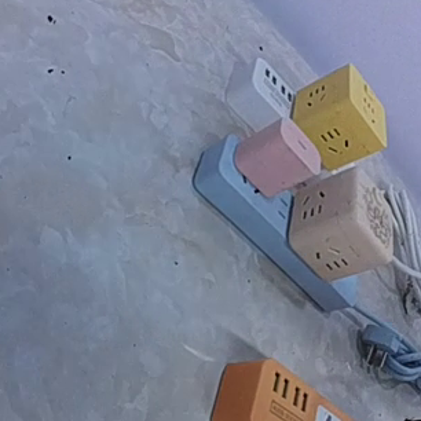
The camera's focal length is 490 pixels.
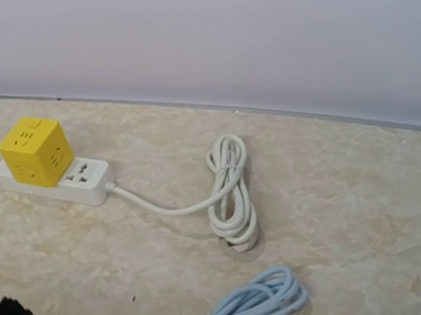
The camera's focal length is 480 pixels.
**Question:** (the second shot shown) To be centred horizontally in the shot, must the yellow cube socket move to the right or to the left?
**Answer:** Right

